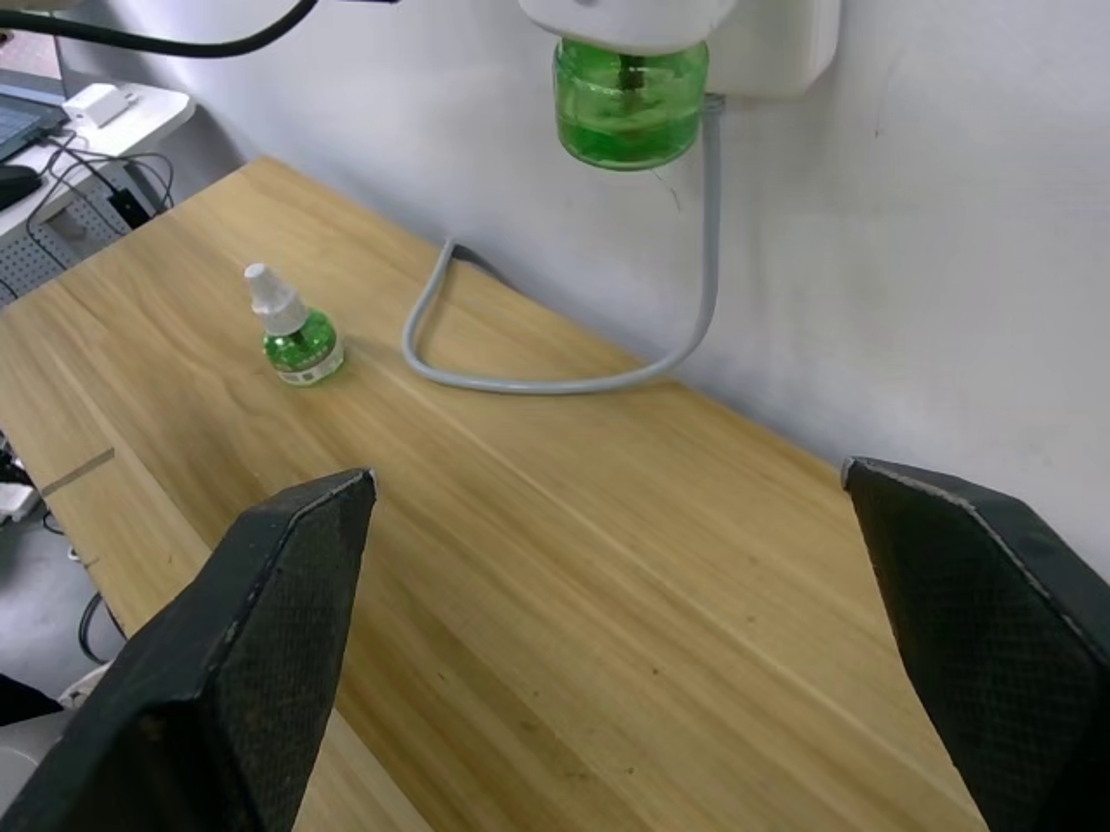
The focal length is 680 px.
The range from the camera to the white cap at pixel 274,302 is 15.9 in.
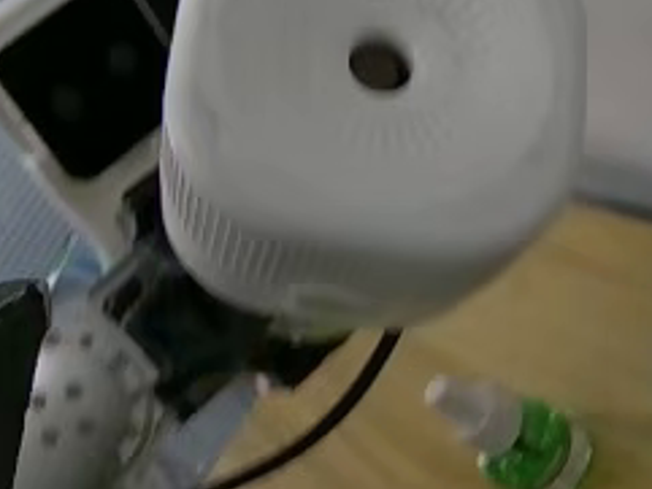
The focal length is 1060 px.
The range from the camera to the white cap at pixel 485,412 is 17.7 in.
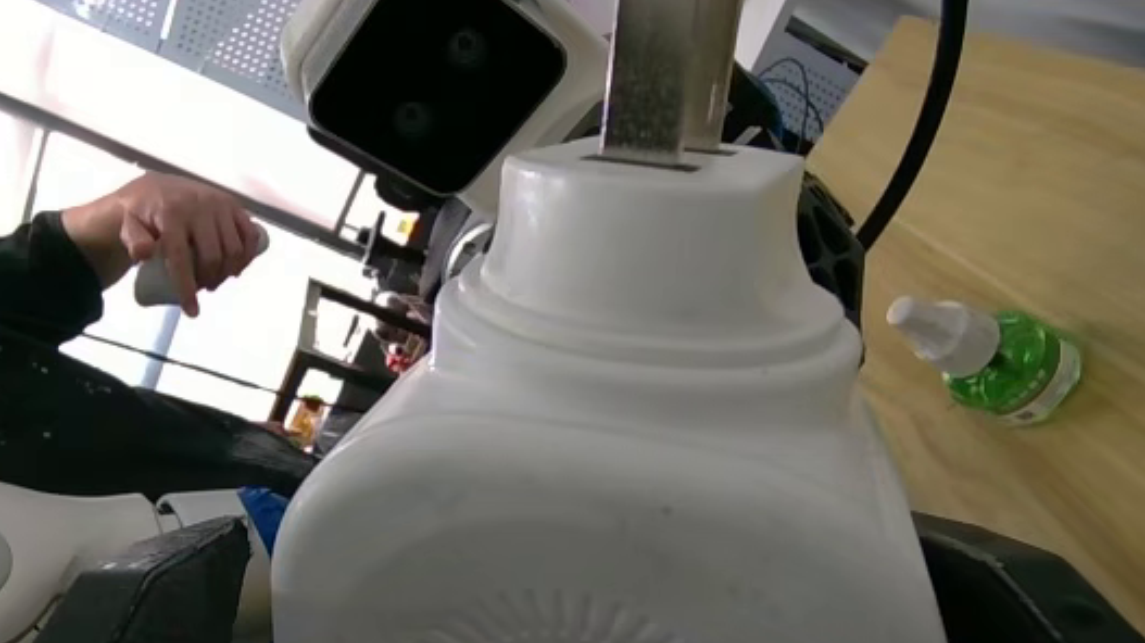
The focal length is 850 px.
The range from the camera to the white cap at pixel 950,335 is 13.5 in.
